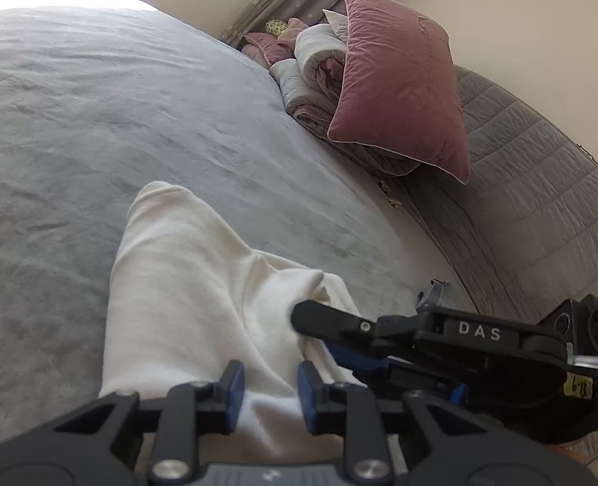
Prompt: Looking at this photo, what's the depth of the surface at (x=282, y=57), in m? Digits only.
Response: 1.584

Prompt: Tell me how far into the scene the surface at (x=36, y=97) sits, measured from the camera. [m] Digits only.
Response: 0.242

Prompt: In this picture, how far from the camera is the surface at (x=410, y=121), in m? Digits only.
Response: 0.823

